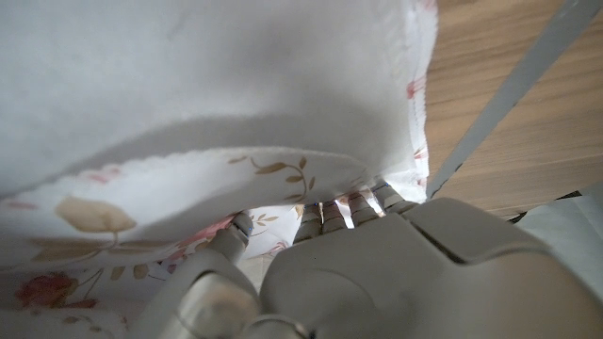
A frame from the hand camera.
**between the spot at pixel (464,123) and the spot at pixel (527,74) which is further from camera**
spot at pixel (464,123)

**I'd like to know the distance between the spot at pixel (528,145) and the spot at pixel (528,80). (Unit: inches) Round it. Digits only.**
3

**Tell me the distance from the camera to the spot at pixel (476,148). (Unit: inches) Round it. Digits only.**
6

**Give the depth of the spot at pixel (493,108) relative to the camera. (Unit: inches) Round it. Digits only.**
5

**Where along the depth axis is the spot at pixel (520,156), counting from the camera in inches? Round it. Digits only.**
6

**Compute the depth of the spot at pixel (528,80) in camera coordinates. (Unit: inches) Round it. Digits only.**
4

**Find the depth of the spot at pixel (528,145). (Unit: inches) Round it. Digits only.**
6

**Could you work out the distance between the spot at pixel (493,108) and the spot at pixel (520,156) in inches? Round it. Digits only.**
3

